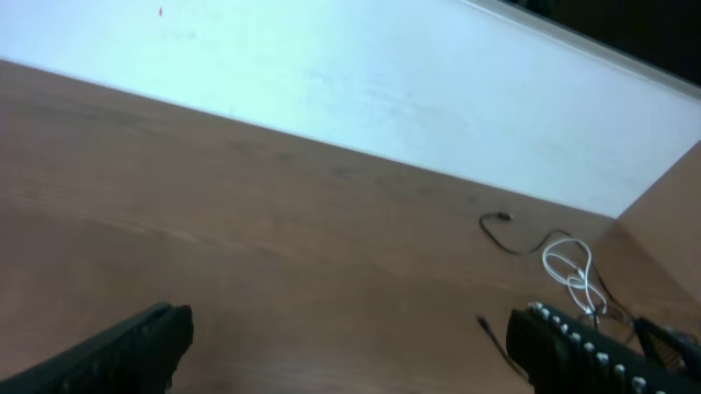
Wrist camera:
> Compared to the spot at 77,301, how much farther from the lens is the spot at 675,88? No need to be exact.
0.43 meters more distance.
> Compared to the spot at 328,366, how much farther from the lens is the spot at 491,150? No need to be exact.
0.43 meters more distance.
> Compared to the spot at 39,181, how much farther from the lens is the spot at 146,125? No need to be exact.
0.17 meters more distance.
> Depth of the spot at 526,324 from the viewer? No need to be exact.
The depth is 0.09 meters.
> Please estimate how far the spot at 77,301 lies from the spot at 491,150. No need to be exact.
Approximately 0.81 meters.
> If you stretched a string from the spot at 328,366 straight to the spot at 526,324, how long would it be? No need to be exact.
0.36 meters
